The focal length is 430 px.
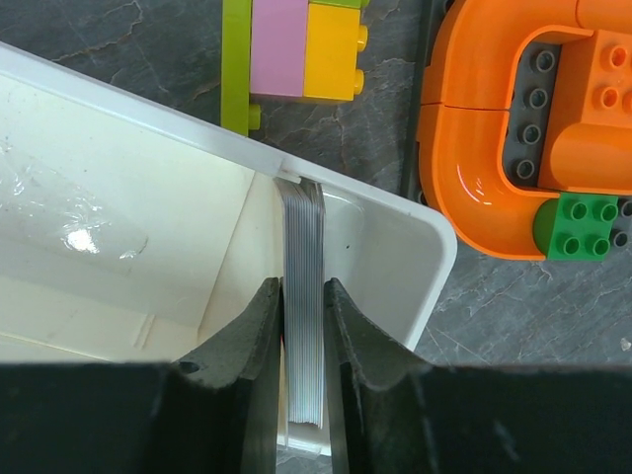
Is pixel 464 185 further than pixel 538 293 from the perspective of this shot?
No

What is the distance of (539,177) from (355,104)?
0.095 meters

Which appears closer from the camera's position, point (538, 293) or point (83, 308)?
point (83, 308)

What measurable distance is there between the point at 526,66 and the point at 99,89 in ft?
0.581

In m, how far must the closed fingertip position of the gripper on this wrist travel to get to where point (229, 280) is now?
0.055

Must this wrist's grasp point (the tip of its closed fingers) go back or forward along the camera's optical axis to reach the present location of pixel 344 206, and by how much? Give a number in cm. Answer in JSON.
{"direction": "forward", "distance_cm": 4.5}

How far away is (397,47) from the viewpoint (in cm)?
19.0

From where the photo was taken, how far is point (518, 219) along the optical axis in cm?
20.0

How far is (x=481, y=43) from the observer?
0.564 ft

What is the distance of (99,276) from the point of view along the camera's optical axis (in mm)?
181

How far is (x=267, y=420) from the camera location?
0.088 m

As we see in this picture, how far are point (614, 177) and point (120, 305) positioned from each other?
0.232 m

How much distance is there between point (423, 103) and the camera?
7.28 inches

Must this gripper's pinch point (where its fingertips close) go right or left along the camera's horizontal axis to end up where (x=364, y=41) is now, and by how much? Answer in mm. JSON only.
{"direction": "right", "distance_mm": 23}

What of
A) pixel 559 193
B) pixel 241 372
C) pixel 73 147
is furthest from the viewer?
pixel 559 193

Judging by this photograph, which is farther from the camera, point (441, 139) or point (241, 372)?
point (441, 139)

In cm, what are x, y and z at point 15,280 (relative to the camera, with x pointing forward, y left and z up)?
(17.2, 12.4, -1.8)

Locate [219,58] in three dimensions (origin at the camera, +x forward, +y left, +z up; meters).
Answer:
(0.176, 0.040, 0.074)

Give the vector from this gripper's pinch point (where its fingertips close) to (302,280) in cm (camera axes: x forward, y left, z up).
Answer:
(-2.2, 0.0, 0.4)

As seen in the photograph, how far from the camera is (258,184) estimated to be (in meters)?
0.188

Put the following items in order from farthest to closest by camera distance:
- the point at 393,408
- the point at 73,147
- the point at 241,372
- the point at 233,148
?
the point at 73,147
the point at 233,148
the point at 241,372
the point at 393,408

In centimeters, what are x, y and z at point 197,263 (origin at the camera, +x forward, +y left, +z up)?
(18.9, 5.3, -1.2)

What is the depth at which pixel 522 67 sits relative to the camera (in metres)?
0.193

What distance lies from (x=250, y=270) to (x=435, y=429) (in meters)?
0.163

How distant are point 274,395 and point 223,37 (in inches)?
4.64

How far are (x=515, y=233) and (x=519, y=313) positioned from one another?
0.199 ft

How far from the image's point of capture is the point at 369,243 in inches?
7.20
